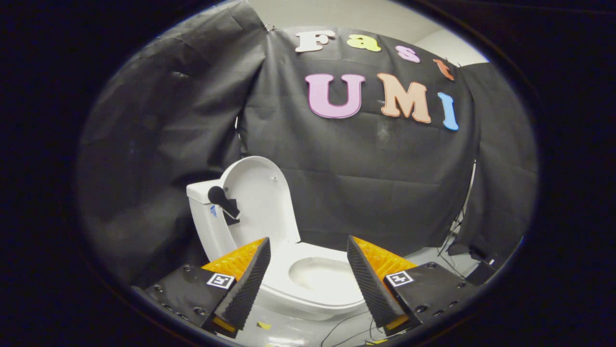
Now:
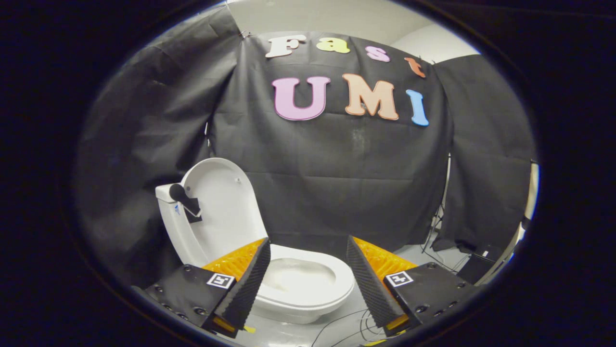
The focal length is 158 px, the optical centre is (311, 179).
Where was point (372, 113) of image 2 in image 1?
[407, 114]
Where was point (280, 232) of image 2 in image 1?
[309, 230]
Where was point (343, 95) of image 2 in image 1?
[378, 94]
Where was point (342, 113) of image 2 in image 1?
[377, 113]
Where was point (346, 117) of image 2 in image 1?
[380, 118]
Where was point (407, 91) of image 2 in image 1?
[438, 94]
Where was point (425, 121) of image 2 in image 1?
[455, 126]
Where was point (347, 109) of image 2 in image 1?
[383, 109]
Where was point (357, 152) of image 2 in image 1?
[391, 153]
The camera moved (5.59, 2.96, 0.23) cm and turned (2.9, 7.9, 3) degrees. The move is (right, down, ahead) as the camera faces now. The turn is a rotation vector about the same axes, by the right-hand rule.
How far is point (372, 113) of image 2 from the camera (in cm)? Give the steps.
Same point in image 1: (407, 114)
Lens distortion: too large to triangulate
Depth ~ 72.9 cm
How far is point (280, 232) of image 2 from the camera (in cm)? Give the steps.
Same point in image 1: (309, 230)
Lens distortion: too large to triangulate
Depth ~ 83.2 cm
